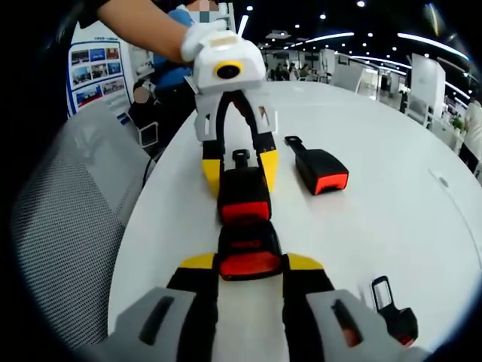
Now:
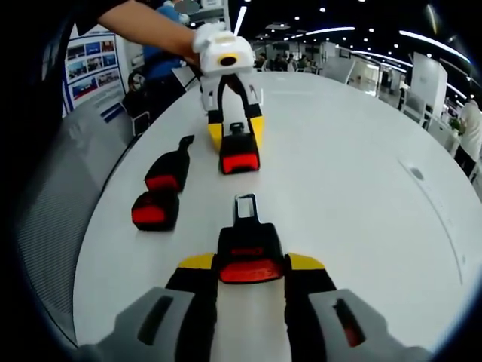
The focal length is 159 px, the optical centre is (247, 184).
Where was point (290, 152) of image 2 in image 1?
[357, 169]
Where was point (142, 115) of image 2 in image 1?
[150, 126]
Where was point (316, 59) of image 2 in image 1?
[317, 67]
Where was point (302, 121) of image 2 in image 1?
[348, 135]
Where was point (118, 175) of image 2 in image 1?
[149, 195]
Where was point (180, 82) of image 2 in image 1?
[193, 91]
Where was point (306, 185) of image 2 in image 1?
[383, 201]
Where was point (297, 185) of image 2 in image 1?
[377, 202]
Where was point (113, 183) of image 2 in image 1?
[143, 206]
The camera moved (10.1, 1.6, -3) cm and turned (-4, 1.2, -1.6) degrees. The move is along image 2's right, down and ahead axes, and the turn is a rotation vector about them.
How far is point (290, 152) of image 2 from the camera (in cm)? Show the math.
Same point in image 1: (357, 169)
Lens distortion: too large to triangulate
Depth ≈ 23.5 cm
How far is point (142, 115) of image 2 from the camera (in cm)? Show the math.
Same point in image 1: (150, 126)
Lens distortion: too large to triangulate
Depth ≈ 138.8 cm
